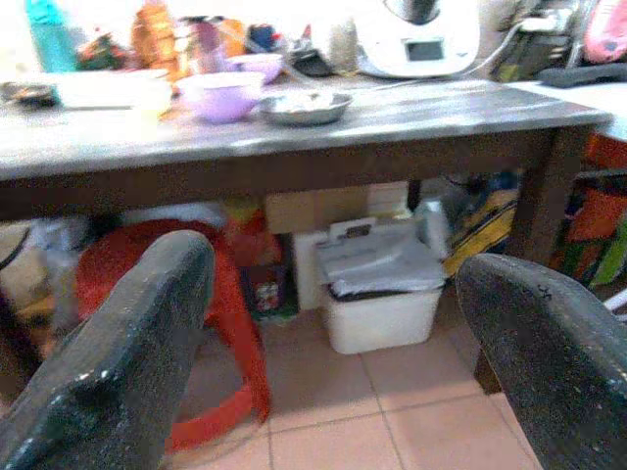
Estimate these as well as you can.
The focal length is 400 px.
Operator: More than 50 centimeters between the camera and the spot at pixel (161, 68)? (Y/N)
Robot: Y
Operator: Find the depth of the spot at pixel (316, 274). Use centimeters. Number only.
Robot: 123.0
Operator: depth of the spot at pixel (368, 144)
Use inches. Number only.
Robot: 23.0
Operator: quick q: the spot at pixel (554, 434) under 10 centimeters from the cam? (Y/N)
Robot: Y
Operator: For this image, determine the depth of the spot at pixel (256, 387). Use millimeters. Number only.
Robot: 922
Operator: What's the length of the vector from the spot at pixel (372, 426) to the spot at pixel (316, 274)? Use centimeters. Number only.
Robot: 45.6
